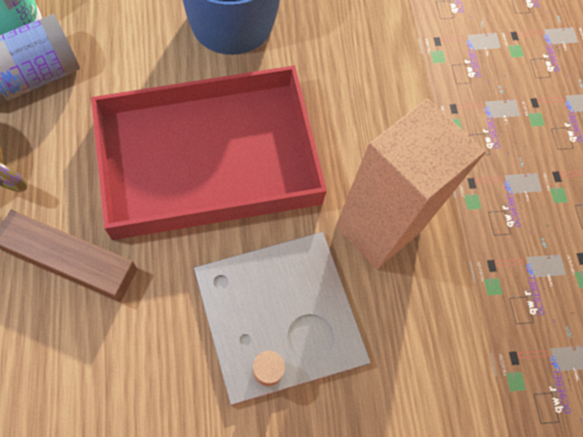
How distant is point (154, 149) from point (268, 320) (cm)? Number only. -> 19.2
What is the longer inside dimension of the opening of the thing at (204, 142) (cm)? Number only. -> 18.4
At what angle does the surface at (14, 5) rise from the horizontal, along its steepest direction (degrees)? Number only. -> 90
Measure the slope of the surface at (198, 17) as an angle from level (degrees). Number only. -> 87
